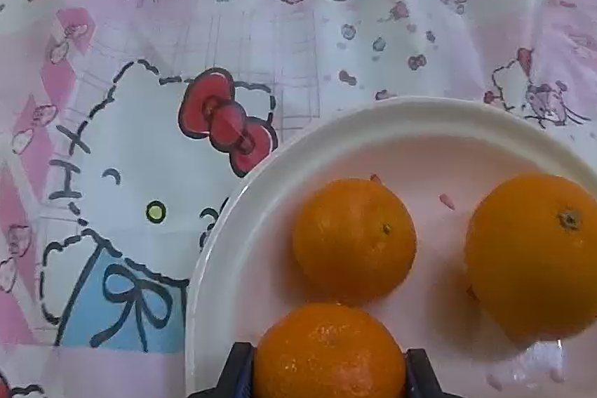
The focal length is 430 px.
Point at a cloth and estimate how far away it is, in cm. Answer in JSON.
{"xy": [116, 22], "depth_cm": 18.3}
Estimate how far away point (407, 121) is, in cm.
17.1
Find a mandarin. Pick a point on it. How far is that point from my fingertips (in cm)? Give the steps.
Where the fingertips would meet: pixel (326, 362), depth ≈ 13.1 cm
Mandarin: pixel (330, 374), depth ≈ 10.0 cm
Forward = object depth - fingertip depth = 10.0 - 13.1 = -3.1 cm
Right of the fingertips ≈ 0.1 cm
Down from the fingertips ≈ -0.5 cm
Distance = √(forward² + right² + down²) = √((-3.1)² + 0.1² + (-0.5)²) = 3.1 cm
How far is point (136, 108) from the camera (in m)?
0.173
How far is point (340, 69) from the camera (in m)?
0.193
